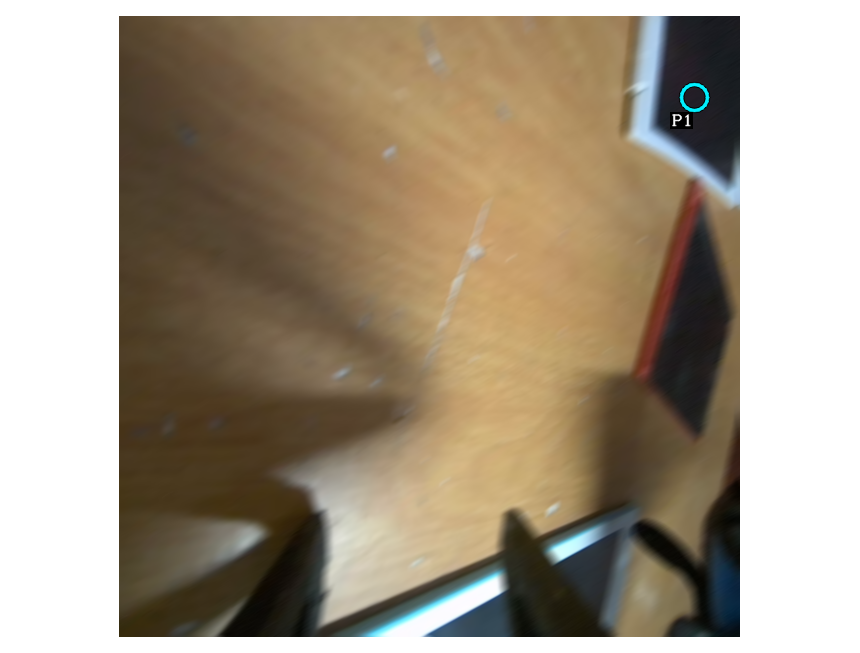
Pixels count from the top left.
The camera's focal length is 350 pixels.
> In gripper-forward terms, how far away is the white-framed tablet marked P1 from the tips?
20.3 cm
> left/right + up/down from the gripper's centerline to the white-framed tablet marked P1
18.8 cm right / 11.2 cm up
